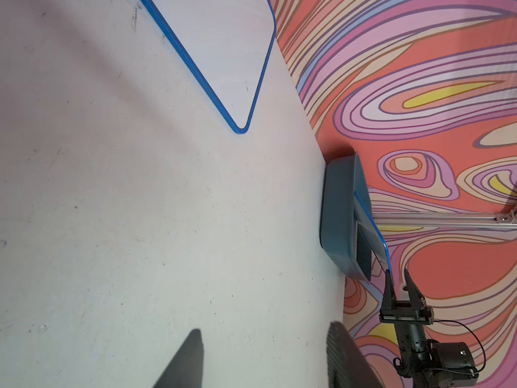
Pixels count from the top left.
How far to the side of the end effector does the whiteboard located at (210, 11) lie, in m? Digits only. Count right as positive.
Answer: -0.046
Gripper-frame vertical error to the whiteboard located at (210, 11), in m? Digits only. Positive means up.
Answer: 0.128
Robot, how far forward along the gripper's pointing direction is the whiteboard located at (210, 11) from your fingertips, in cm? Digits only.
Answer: 24.5
